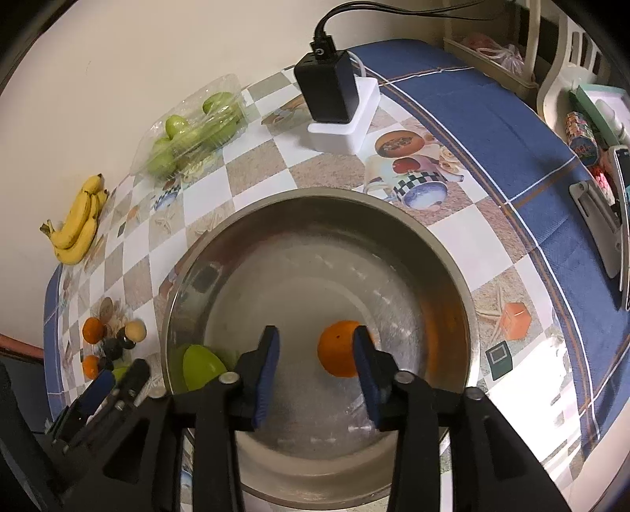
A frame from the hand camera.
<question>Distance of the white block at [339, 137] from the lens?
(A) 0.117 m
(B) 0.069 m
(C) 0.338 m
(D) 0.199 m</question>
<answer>(D) 0.199 m</answer>
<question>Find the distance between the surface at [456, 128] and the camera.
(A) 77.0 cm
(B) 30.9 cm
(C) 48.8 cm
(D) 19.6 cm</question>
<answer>(D) 19.6 cm</answer>
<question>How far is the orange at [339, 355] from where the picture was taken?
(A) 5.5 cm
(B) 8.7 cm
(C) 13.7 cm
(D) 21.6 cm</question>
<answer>(C) 13.7 cm</answer>
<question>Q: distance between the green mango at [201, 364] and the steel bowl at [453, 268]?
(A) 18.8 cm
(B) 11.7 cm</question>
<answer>(A) 18.8 cm</answer>
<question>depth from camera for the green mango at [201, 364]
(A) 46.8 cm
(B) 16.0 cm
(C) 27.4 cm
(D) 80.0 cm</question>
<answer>(B) 16.0 cm</answer>
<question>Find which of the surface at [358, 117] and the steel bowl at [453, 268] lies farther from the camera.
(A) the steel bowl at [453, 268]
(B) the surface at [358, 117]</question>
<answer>(B) the surface at [358, 117]</answer>
